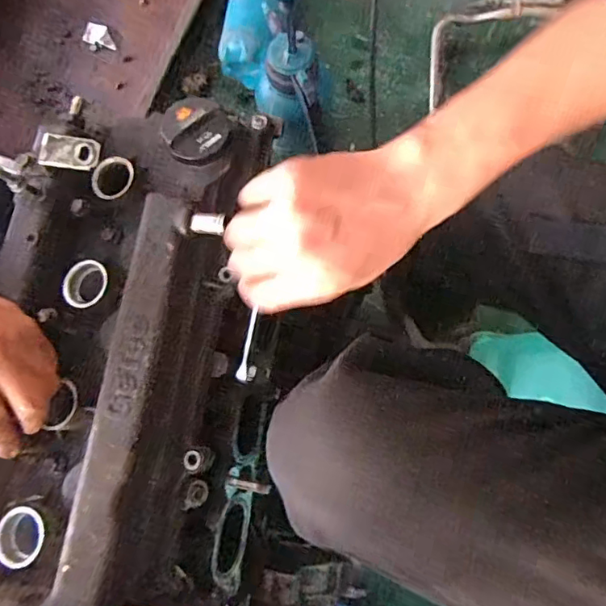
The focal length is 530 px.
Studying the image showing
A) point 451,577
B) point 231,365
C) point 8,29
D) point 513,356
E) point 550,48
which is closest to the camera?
point 550,48

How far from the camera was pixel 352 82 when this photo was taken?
1.046m

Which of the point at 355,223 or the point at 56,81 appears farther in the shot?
the point at 56,81

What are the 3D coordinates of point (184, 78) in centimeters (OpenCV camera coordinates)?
(-23.7, -45.0, 102.0)

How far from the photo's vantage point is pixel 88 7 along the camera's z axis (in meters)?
1.072

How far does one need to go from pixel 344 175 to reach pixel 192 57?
0.905m

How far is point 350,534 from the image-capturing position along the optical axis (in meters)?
0.324

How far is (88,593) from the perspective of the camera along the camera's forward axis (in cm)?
35.9

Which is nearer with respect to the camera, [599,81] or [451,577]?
[599,81]

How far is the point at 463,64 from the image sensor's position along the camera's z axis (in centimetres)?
106.1

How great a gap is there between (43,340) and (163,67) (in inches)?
33.02

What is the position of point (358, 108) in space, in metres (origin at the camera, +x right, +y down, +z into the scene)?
(0.115, -0.401, 1.047)

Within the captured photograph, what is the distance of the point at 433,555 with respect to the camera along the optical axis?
1.024 ft

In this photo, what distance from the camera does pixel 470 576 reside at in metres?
0.314

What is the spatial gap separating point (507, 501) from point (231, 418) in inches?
8.46

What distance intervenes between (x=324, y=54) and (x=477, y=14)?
308mm

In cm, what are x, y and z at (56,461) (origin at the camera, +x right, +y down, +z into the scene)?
(-17.6, 11.1, 39.4)

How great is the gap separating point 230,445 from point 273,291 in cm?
18.9

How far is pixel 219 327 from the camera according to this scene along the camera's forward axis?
1.388ft

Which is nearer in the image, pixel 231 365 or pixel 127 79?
pixel 231 365

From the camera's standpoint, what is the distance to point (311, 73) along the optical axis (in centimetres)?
76.2

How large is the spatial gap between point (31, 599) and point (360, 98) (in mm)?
961

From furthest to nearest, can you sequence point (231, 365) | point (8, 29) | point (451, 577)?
1. point (8, 29)
2. point (231, 365)
3. point (451, 577)
